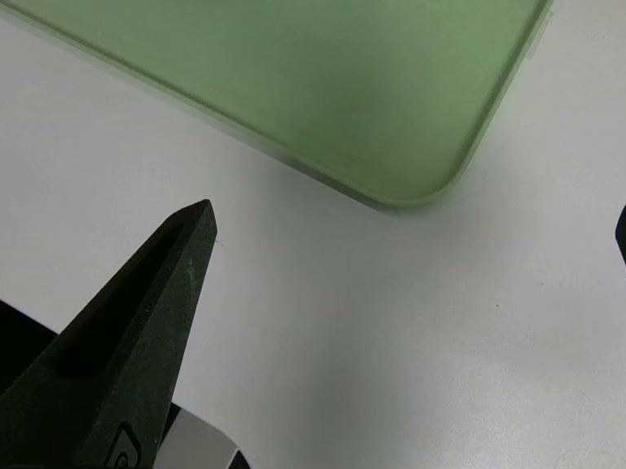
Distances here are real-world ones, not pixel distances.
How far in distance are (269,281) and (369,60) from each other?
0.437 feet

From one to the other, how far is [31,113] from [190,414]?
0.194m

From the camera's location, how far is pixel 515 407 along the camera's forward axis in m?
0.254

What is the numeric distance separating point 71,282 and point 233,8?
0.178 m

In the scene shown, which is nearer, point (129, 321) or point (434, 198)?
point (129, 321)

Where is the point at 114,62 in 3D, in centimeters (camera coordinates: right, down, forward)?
(-11.0, -9.6, 30.9)

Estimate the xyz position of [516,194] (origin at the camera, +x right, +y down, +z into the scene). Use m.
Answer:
(0.108, -0.021, 0.269)

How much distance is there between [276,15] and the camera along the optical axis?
303mm

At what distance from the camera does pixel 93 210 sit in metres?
0.306

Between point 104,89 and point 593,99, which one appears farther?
point 104,89

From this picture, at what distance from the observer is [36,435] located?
0.214 feet

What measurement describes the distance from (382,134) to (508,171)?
2.76 inches

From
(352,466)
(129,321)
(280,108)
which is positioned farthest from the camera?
(280,108)

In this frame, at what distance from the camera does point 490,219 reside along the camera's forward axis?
26.9 cm

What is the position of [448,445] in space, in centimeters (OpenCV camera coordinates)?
(6.8, 10.6, 25.7)

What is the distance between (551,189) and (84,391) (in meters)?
0.253

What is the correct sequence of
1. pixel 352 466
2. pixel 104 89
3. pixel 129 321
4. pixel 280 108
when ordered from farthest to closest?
pixel 104 89 > pixel 280 108 > pixel 352 466 > pixel 129 321

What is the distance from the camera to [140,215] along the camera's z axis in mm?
301

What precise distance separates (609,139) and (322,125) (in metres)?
0.154

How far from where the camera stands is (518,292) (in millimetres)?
262

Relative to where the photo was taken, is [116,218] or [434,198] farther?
[116,218]

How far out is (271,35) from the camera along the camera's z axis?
30.2cm

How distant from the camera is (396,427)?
10.32 inches
